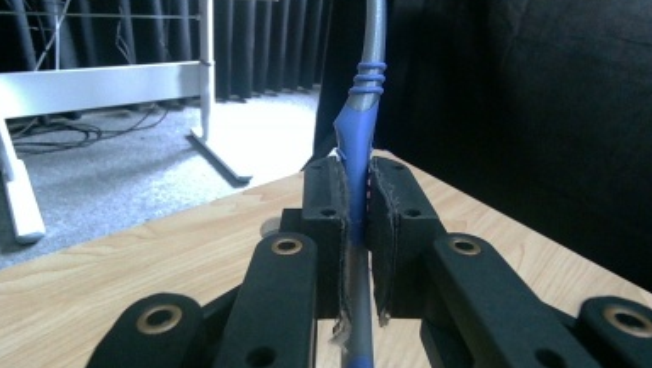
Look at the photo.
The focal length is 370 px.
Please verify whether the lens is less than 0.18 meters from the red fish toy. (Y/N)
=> The camera can't see the red fish toy from here.
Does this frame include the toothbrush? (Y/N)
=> Y
